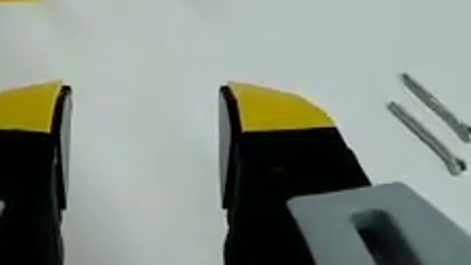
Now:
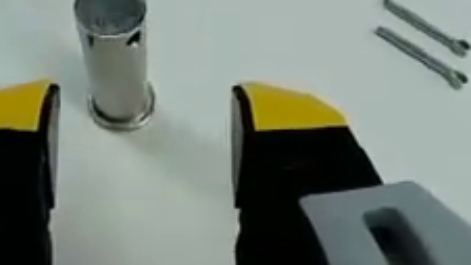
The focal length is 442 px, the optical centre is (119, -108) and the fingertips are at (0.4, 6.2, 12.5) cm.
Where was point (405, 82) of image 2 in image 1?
[408, 159]
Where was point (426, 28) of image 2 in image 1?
[437, 108]
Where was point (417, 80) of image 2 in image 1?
[420, 160]
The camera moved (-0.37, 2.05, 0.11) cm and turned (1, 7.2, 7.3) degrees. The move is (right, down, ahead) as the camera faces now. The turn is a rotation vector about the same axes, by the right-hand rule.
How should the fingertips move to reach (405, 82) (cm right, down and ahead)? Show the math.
Same point in image 1: (408, 159)
Lens distortion: too large to triangulate
Depth ~ 14.4 cm
Right of the camera ~ 11.9 cm
Down from the camera ~ 8.0 cm
Offset = (right, down, depth) - fingertips = (11.9, 8.0, 14.4) - (0.4, 6.2, 12.5) = (11.5, 1.8, 1.9) cm
Between the fingers? no
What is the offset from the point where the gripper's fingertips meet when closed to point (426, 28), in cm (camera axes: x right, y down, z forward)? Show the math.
Same point in image 1: (437, 108)
Lens distortion: too large to triangulate
Depth ~ 16.1 cm
Right of the camera ~ 14.2 cm
Down from the camera ~ 6.3 cm
Offset = (right, down, depth) - fingertips = (14.2, 6.3, 16.1) - (0.4, 6.2, 12.5) = (13.8, 0.1, 3.6) cm
Between the fingers? no
